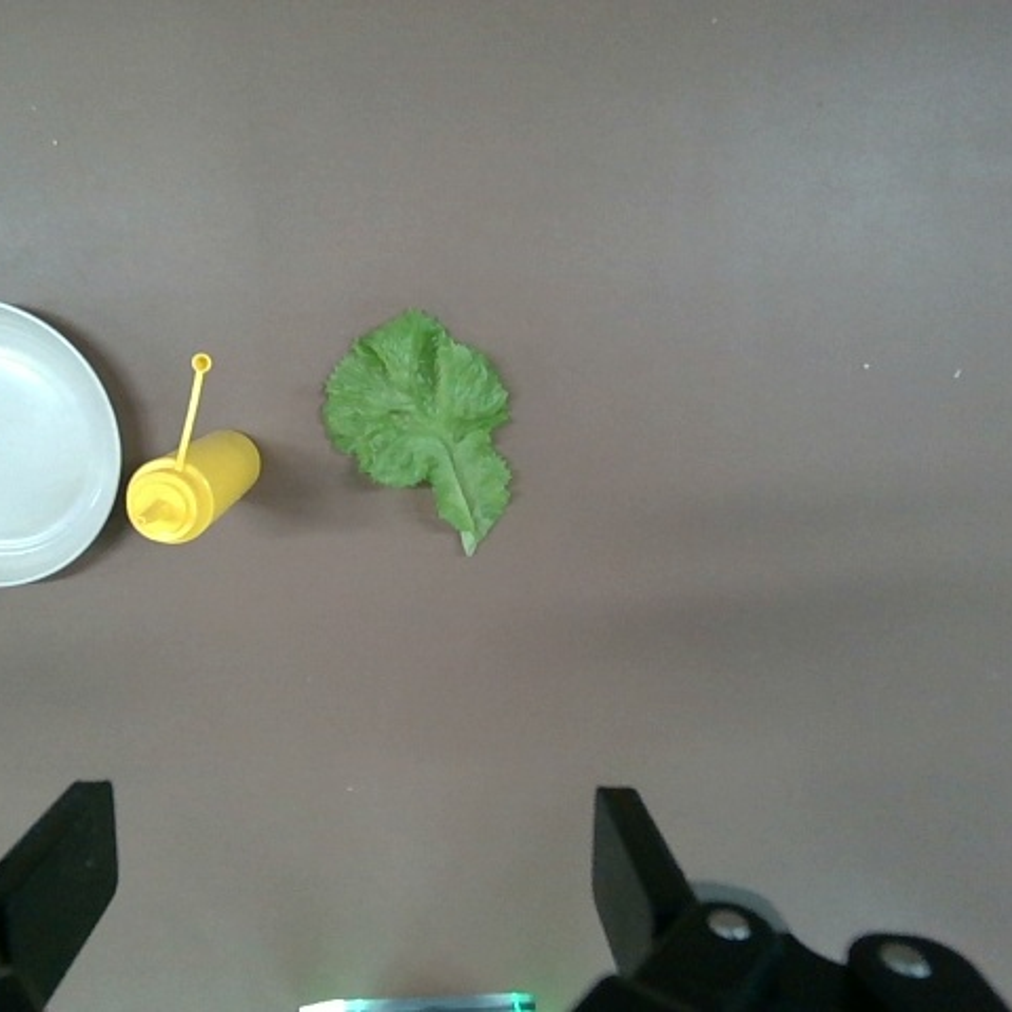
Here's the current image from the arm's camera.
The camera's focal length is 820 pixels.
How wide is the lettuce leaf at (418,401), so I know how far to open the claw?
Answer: 0.141 m
